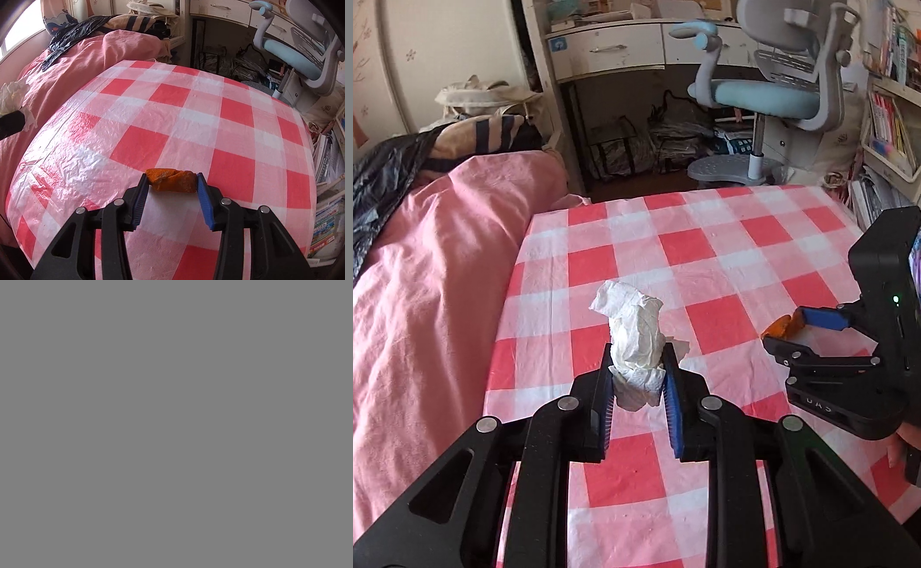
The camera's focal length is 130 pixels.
The orange peel at (x=172, y=180) is it farther from camera than point (x=182, y=36)? (yes/no)
No.
Tell me the distance between the orange peel at (x=172, y=180) and point (x=133, y=218).
0.048 m.
Which one's further back, point (x=96, y=59) or point (x=181, y=109)?
Point (x=96, y=59).
is the camera less than 0.45 m away from point (x=215, y=90)
(yes/no)
Yes.
distance point (x=182, y=36) and point (x=98, y=139)
0.878 m.
Let me know the depth of point (x=101, y=206).
0.109 m.
